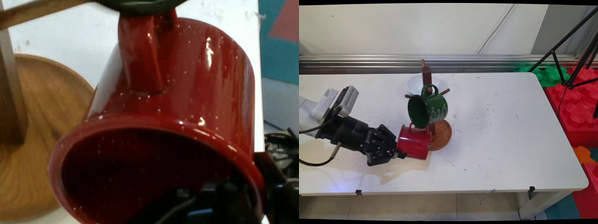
As the crow flies, the red mug seen at (162, 146) to the surface at (91, 40) is 22.1 centimeters.
The red mug seen at (162, 146) has a depth from the camera of 22.3 centimeters.
The distance from the camera to the surface at (285, 45) is 109.0 centimeters.
Measured from the camera, the surface at (271, 55) is 113.2 centimeters away.
Of the surface at (89, 214) and the surface at (50, 144), nearest the camera position is the surface at (89, 214).
From the viewpoint of this photo, the surface at (51, 192) is 32.0 centimeters away.
